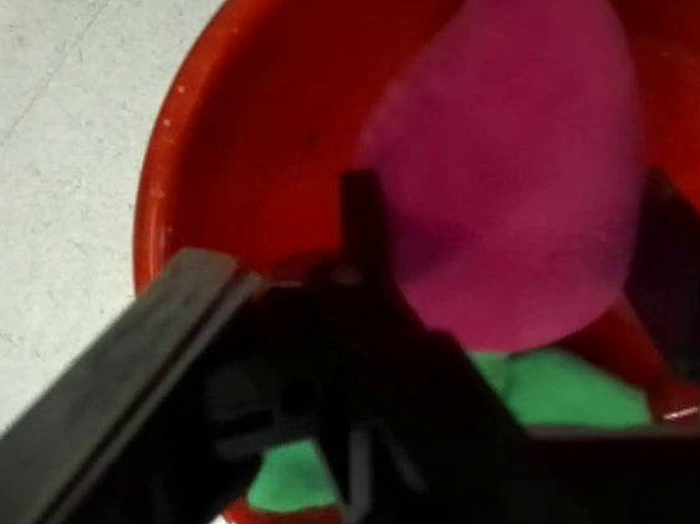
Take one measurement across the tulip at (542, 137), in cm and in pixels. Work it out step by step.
Physical span: about 4.5 cm
Opposite edges: (382, 195), (640, 103)
Apparent span = sqrt((640 - 382)^2 + (195 - 103)^2) = 274 px
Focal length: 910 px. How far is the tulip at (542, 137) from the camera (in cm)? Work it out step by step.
Depth = focal length * physical span / apparent span = 910 * 4.5 / 274 = 14.9 cm
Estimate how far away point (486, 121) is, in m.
0.15
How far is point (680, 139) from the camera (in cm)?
19.1
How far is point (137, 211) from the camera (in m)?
0.18
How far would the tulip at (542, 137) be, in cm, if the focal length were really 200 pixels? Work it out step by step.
Depth = focal length * physical span / apparent span = 200 * 4.5 / 274 = 3.3 cm
